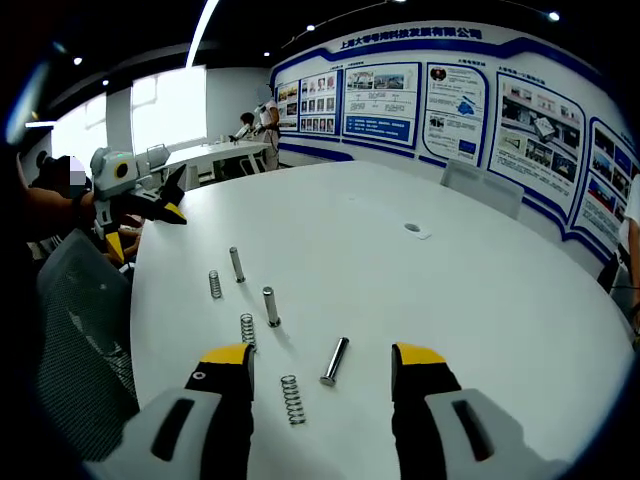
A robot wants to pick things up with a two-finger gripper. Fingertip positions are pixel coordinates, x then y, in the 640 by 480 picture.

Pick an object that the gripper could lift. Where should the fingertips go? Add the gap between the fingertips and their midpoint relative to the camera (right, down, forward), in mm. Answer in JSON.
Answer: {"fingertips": [[322, 356], [350, 365]], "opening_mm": 33, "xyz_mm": [13, 125, 205]}

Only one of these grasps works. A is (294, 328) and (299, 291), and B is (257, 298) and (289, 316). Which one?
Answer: B

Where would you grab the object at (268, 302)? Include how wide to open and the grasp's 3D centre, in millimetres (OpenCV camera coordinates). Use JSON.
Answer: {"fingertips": [[252, 309], [292, 307]], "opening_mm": 48, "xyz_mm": [-61, 73, 234]}

